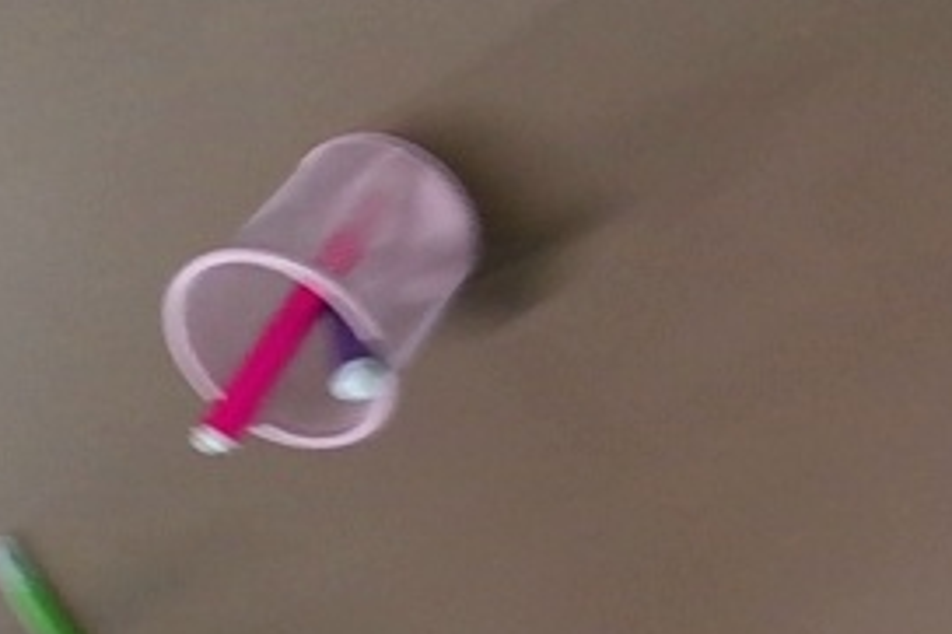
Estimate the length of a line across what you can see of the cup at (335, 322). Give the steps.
True size: about 8.3 cm
Edge pixels: (246, 224), (397, 390)
Size in the image = sqrt((397 - 246)^2 + (390 - 224)^2) = 224 px
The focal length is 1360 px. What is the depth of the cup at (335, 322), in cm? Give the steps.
Distance from the camera = focal length * true size / size in the image = 1360 * 8.3 / 224 = 50.4 cm
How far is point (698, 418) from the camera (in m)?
0.60
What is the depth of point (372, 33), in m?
0.52
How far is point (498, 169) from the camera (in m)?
0.55
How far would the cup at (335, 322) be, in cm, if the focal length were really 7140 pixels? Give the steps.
Distance from the camera = focal length * true size / size in the image = 7140 * 8.3 / 224 = 264.6 cm
